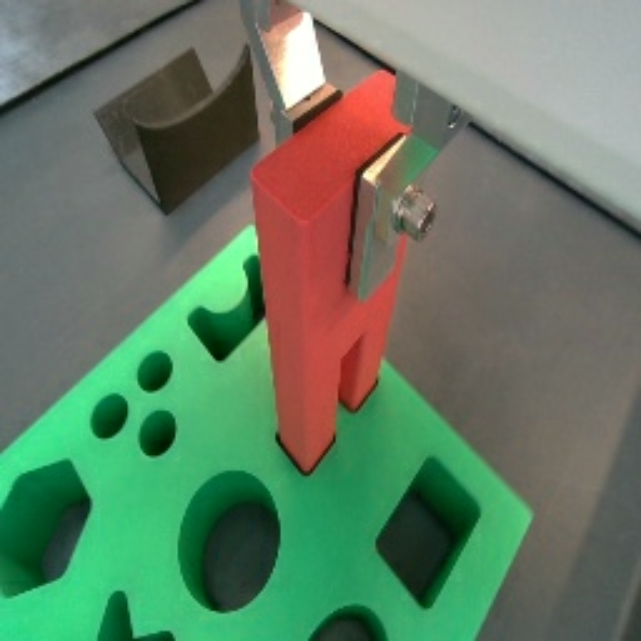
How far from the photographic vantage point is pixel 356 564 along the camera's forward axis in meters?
0.198

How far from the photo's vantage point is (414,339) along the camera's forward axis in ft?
1.024

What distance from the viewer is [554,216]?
14.51 inches

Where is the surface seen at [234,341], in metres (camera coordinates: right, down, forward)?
(-0.058, 0.010, 0.287)

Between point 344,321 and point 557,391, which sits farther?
point 557,391

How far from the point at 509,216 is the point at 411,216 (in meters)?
0.308

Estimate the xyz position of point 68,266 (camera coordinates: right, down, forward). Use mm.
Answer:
(-216, -38, 343)

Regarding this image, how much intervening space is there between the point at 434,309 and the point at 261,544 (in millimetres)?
191

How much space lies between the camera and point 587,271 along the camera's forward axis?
34.1 centimetres

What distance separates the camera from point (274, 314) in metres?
0.147

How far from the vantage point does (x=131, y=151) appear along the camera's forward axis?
396 millimetres

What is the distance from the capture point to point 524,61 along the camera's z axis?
0.205 feet

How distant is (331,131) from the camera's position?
0.124 metres

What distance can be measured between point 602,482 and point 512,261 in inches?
5.84

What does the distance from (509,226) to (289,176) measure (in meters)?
0.314

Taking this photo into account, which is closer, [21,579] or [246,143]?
[21,579]

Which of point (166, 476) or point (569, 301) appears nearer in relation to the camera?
point (166, 476)

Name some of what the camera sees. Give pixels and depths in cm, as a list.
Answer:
- green block [349, 502]: 21.1 cm
